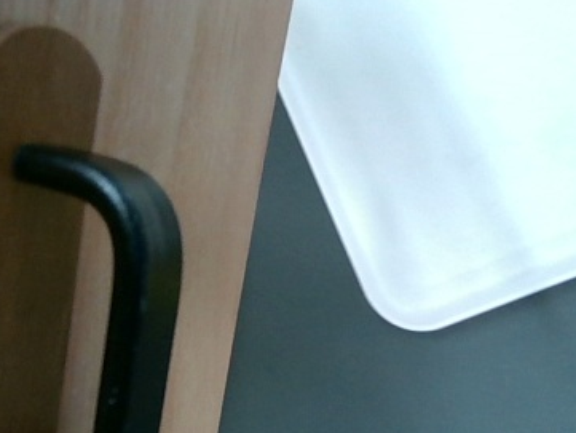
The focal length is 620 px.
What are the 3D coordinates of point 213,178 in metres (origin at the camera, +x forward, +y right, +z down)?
(0.179, -0.021, -0.011)

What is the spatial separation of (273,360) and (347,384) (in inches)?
2.04

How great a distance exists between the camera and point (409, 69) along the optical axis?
1.145ft

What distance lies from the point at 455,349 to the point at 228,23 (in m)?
0.245

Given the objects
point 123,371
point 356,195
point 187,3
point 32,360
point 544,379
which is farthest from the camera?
point 356,195

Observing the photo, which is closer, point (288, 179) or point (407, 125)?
point (407, 125)

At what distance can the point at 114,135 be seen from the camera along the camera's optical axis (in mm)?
146

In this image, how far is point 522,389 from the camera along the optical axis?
0.333m

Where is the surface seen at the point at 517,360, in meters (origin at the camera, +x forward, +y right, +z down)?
(0.334, 0.129, 0.081)

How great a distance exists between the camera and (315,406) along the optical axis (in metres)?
0.388

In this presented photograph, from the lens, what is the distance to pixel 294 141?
38.5 cm

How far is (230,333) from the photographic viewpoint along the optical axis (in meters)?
0.200

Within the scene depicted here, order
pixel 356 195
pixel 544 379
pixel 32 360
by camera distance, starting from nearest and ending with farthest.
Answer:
pixel 32 360 → pixel 544 379 → pixel 356 195

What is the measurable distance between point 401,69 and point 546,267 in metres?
0.137

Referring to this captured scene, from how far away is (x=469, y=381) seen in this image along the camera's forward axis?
0.346m

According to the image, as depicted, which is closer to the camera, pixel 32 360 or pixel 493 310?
pixel 32 360

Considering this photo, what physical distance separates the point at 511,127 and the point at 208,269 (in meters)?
0.212

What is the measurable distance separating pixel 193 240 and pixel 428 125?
0.208 m

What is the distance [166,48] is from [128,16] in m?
0.014

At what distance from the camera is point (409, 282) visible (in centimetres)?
35.6

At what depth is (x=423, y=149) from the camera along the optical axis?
0.348m

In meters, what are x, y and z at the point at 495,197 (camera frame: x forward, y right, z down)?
(0.332, 0.114, -0.011)

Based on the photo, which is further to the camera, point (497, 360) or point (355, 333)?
point (355, 333)
